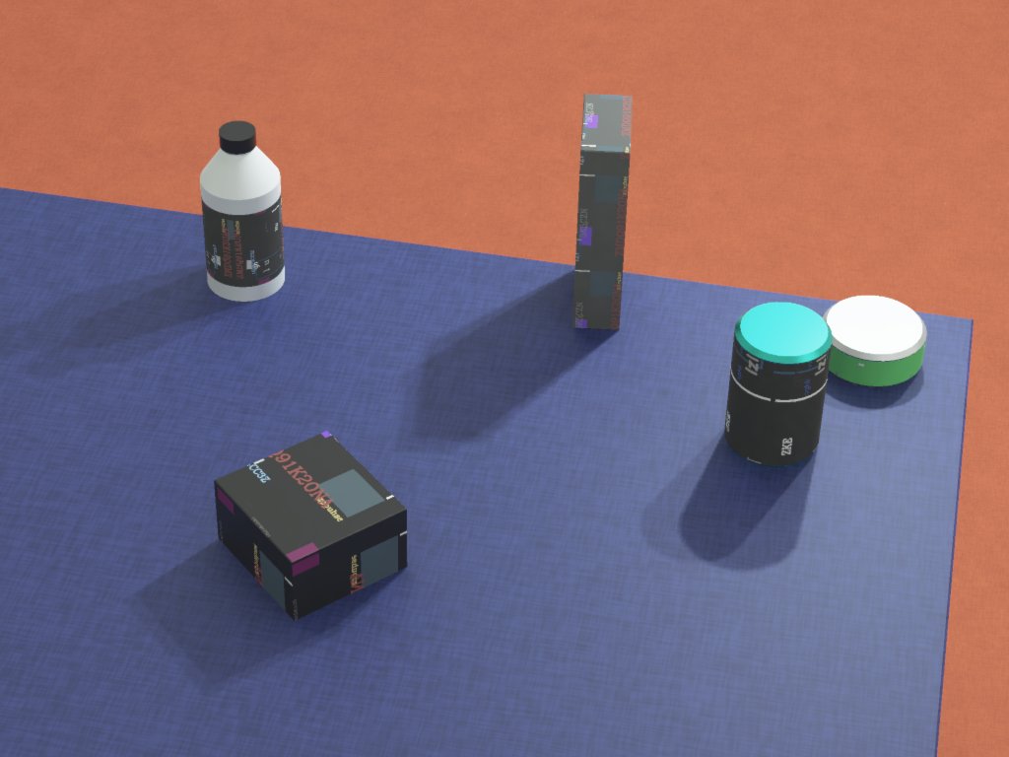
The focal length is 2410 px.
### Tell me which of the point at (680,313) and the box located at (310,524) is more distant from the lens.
The point at (680,313) is the more distant one.

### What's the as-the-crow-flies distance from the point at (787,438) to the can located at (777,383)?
Estimated: 0.2ft.

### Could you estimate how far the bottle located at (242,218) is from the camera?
Estimated at 6.4ft.

